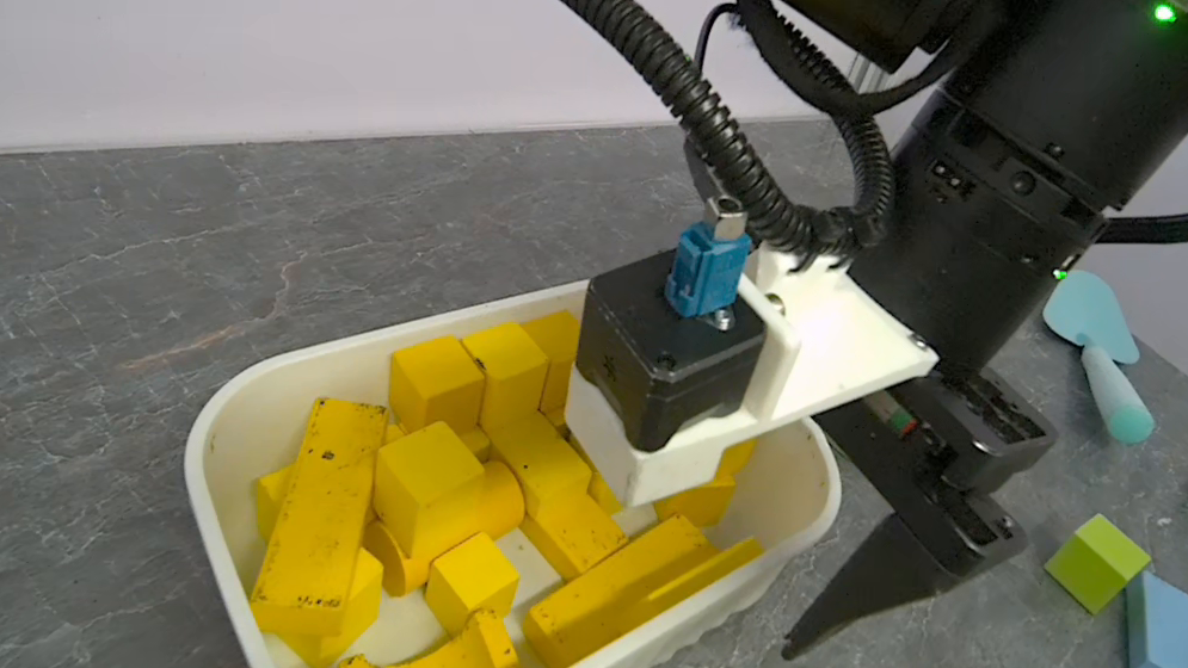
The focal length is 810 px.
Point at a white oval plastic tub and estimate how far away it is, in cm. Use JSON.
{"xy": [248, 421], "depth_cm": 31.1}
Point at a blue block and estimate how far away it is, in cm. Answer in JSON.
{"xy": [1164, 611], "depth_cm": 40.2}
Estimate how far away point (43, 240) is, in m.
0.44
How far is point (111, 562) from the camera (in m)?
0.31
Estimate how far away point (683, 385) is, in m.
0.20
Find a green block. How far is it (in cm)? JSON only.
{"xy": [1101, 556], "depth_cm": 40.3}
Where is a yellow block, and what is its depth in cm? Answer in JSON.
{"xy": [305, 581], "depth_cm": 27.2}
